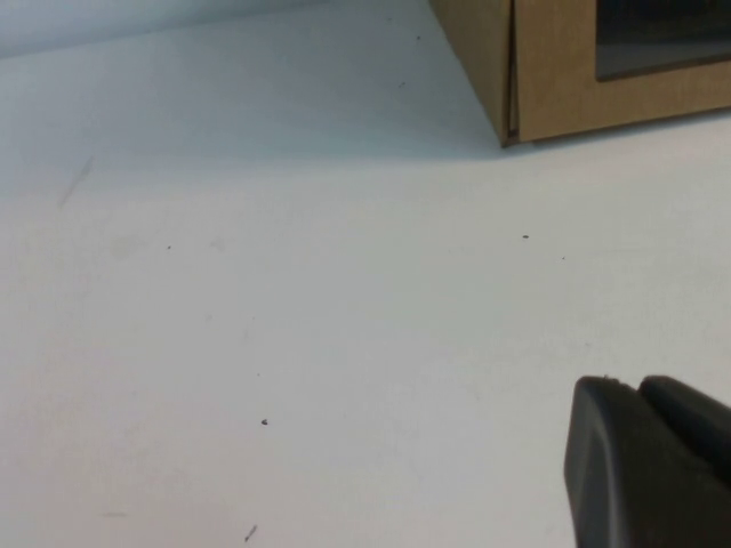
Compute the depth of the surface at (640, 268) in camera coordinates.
326 millimeters

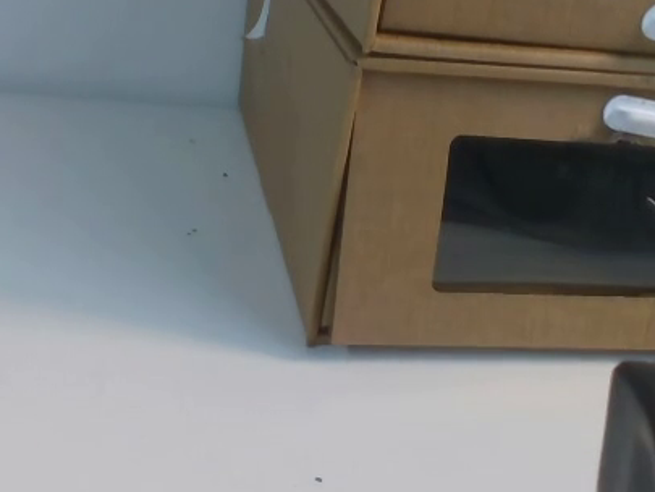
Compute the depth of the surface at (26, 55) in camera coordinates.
701 millimeters

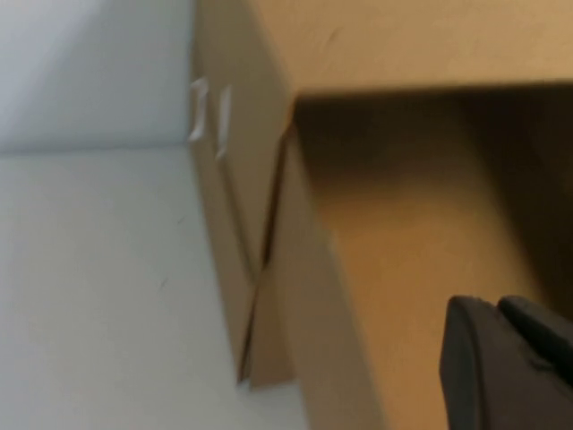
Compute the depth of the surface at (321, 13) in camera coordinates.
353 millimeters

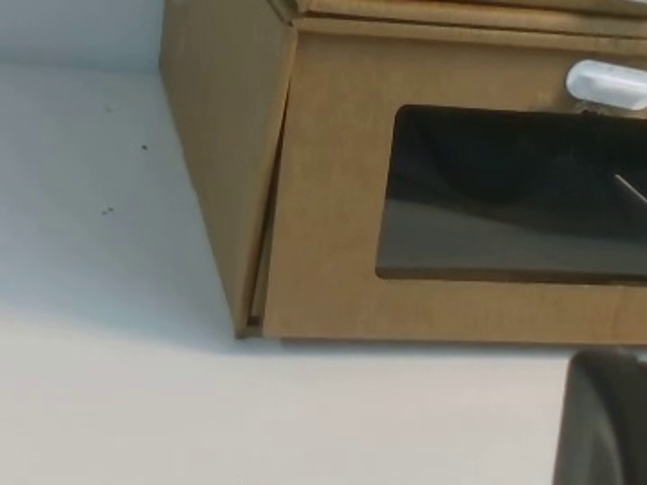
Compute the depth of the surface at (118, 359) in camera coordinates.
424 millimeters

